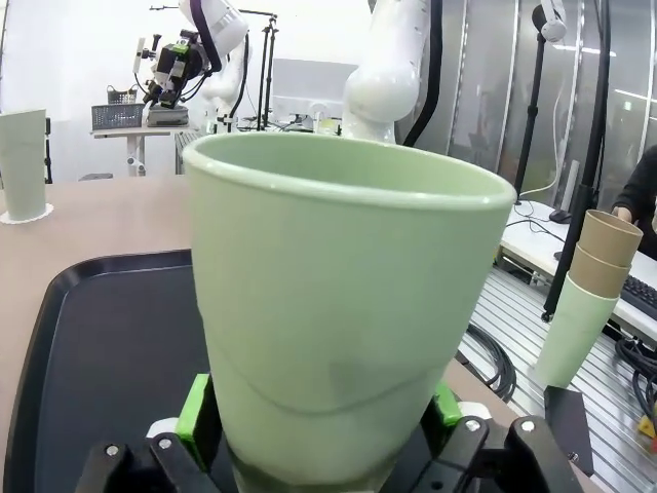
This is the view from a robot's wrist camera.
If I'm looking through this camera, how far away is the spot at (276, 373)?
8.0 centimetres.
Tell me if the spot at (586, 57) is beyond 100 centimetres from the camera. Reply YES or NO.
YES.
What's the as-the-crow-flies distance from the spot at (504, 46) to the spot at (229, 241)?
293.2 centimetres.
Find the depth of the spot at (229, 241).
6.9 centimetres.
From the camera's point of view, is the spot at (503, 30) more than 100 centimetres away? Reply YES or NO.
YES.
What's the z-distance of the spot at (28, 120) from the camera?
37.6 centimetres.
